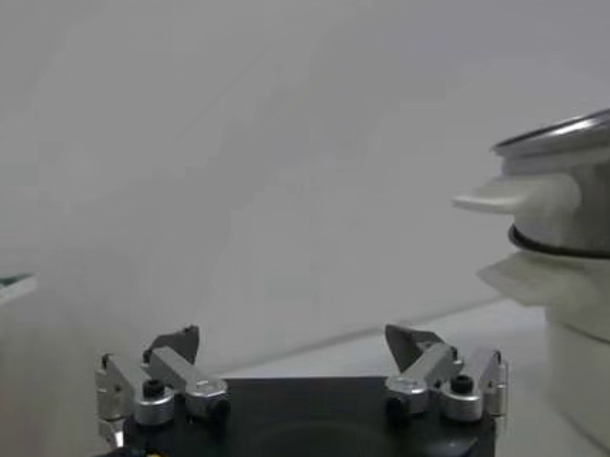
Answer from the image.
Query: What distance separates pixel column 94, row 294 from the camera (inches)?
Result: 25.5 inches
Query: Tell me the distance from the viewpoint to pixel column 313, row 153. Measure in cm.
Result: 63.3 centimeters
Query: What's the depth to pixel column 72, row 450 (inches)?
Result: 26.3 inches
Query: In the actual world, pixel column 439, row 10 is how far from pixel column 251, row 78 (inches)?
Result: 10.2 inches
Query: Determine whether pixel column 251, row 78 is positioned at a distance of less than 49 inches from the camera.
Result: yep
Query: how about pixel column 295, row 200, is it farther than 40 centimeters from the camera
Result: yep
